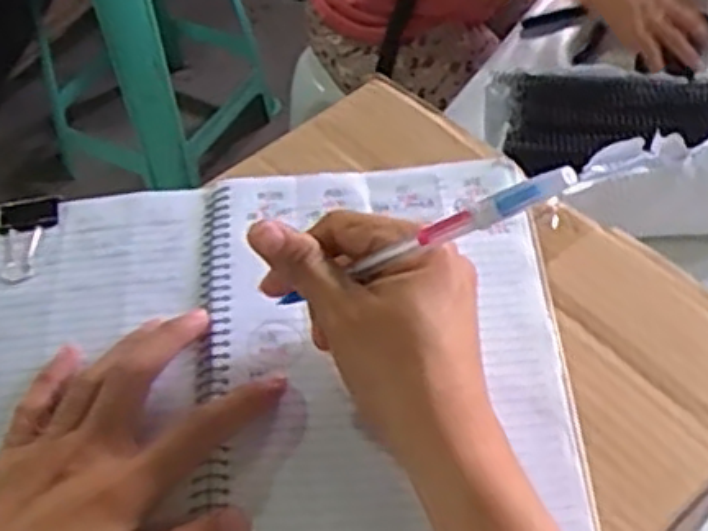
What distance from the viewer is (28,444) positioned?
38.2 centimetres

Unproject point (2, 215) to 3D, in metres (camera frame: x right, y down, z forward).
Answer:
(-0.186, -0.027, 0.487)

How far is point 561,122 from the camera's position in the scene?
2.920 feet

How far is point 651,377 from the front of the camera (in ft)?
1.39

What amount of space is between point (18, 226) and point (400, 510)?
0.827 feet

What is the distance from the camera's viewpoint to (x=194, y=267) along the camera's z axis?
1.476 feet

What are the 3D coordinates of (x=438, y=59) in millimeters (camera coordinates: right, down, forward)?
(123, -300, 1359)

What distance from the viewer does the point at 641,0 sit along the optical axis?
3.202 ft

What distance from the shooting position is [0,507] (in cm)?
35.8

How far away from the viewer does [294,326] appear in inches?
16.85

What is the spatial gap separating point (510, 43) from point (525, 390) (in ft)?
2.53

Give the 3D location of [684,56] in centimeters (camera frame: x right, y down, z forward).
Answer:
(36.6, -23.2, 104.3)

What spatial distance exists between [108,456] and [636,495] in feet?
0.71

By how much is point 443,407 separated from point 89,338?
184 mm

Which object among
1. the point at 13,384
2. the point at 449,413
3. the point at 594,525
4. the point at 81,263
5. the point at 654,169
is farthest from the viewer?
the point at 654,169

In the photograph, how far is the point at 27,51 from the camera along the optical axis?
2.74m

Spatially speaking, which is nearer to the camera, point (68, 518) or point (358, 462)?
point (68, 518)

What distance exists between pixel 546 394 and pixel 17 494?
0.22m

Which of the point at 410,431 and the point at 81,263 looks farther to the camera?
the point at 81,263

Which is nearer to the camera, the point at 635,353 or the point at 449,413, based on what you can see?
the point at 449,413

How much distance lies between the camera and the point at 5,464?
0.38 m

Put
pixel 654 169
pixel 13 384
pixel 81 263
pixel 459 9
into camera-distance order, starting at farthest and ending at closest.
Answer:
pixel 459 9, pixel 654 169, pixel 81 263, pixel 13 384

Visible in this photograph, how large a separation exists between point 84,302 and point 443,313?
0.19 m
